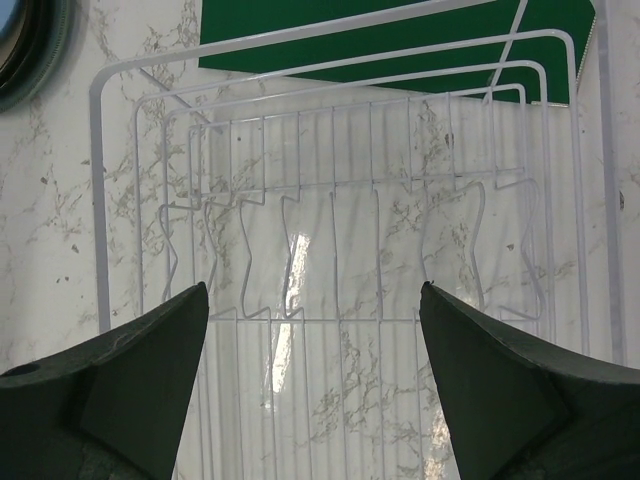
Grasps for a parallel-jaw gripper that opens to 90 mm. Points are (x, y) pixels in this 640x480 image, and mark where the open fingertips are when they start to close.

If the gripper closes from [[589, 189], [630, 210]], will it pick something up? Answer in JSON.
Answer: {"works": false, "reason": "slips"}

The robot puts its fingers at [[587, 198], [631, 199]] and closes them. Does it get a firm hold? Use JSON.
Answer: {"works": true}

